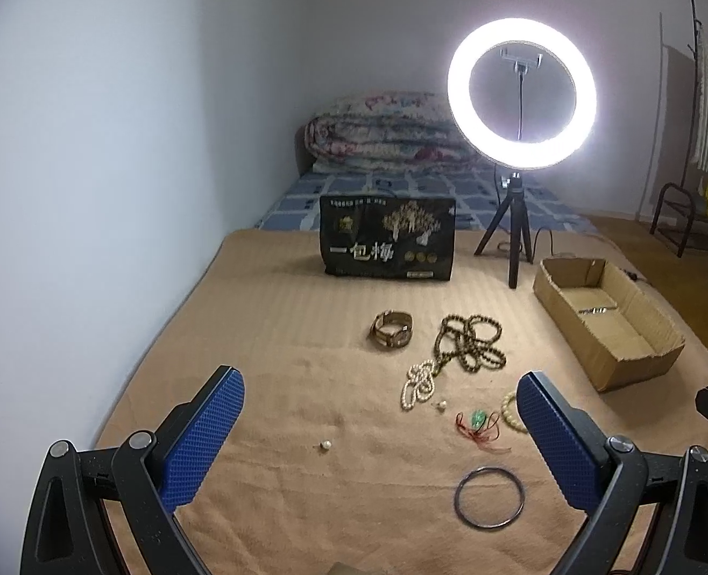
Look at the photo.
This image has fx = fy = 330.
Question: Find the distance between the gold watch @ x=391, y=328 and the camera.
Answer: The camera is 0.478 metres from the gold watch @ x=391, y=328.

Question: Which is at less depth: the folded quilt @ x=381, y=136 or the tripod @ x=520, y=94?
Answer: The tripod is the nearer one.

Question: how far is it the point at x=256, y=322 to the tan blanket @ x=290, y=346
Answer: The distance is about 0.081 metres.

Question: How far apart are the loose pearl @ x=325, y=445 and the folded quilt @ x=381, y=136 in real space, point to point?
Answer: Straight line: 1.153 metres.

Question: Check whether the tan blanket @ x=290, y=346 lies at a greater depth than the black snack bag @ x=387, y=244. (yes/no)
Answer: No

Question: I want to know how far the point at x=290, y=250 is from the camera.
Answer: Close to 0.690 metres.

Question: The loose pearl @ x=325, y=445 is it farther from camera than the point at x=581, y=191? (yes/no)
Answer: No

